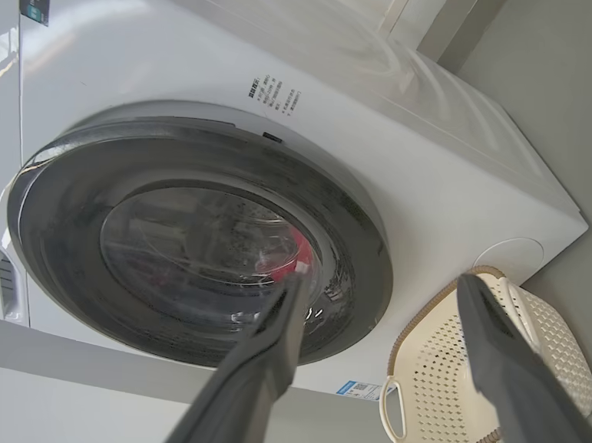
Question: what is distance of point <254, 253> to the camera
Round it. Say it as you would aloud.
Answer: sixty-nine centimetres

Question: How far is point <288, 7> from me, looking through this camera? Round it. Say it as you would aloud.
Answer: fifty-one centimetres

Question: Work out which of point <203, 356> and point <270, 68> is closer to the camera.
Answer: point <270, 68>

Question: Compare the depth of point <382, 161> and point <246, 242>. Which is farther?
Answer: point <246, 242>

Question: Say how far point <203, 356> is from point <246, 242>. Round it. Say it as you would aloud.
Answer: twenty-one centimetres

